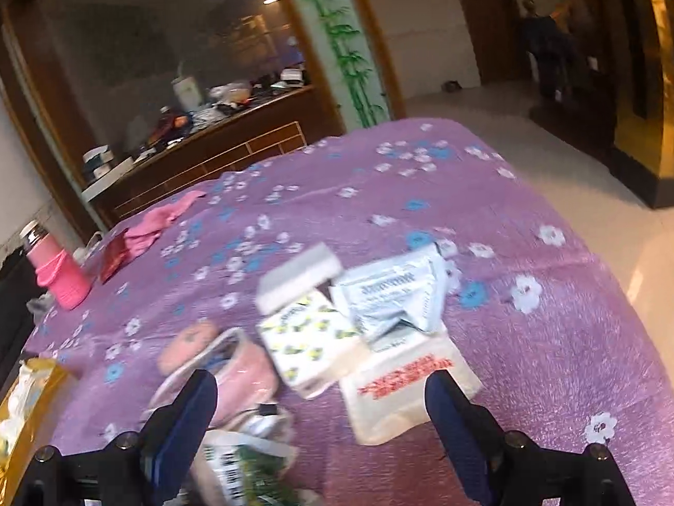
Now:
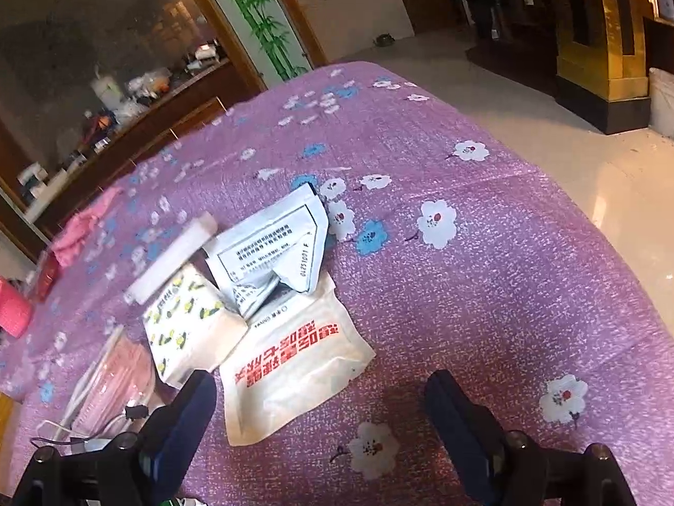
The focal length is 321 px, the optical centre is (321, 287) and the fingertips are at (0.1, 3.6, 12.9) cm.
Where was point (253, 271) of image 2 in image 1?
[375, 306]
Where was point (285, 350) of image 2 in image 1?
[409, 374]
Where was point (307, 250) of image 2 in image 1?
[428, 298]
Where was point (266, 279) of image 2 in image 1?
[391, 315]
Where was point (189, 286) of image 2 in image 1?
[319, 308]
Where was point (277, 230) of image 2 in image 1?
[401, 276]
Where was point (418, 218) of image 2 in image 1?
[512, 287]
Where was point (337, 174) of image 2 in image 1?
[447, 236]
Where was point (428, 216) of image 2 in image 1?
[521, 287]
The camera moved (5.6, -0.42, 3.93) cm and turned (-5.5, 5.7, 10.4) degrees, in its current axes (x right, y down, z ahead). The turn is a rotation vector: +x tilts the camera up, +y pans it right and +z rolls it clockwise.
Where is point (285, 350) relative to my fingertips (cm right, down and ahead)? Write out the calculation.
Same point in image 1: (409, 374)
Lens distortion: too large to triangulate
Depth by eye ≈ 14.4 cm
Right of the camera = (x - centre x) · depth / focal length = (285 - 321) · 14.4 / 321 = -1.6 cm
Down from the camera = (y - centre y) · depth / focal length = (350 - 287) · 14.4 / 321 = 2.8 cm
Offset = (right, down, depth) - fingertips = (-1.6, 2.8, 14.4) - (0.1, 3.6, 12.9) = (-1.7, -0.8, 1.5) cm
Is that point where the fingertips would close? no
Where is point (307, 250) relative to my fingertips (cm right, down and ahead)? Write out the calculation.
Same point in image 1: (428, 298)
Lens distortion: too large to triangulate
Depth by eye ≈ 16.6 cm
Right of the camera = (x - centre x) · depth / focal length = (307 - 321) · 16.6 / 321 = -0.7 cm
Down from the camera = (y - centre y) · depth / focal length = (250 - 287) · 16.6 / 321 = -1.9 cm
Offset = (right, down, depth) - fingertips = (-0.7, -1.9, 16.6) - (0.1, 3.6, 12.9) = (-0.8, -5.5, 3.7) cm
Is that point where the fingertips would close? no
